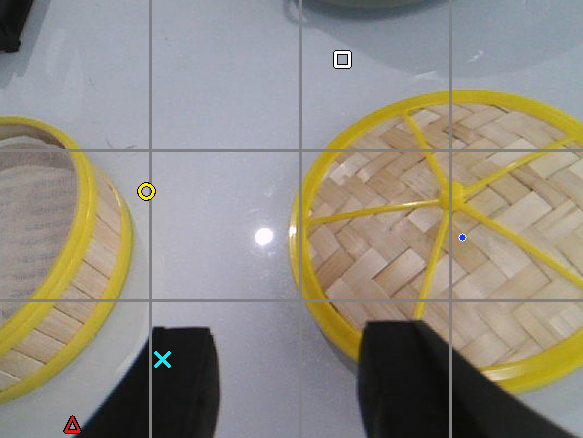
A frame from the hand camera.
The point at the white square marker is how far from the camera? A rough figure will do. It's roughly 477 mm from the lens.
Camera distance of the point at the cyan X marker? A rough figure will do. Looks like 96 mm.
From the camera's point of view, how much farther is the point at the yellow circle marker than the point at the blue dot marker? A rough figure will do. Just about 127 mm.
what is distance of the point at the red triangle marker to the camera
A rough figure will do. Depth: 366 mm.
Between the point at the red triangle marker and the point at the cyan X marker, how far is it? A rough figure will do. Approximately 318 mm.
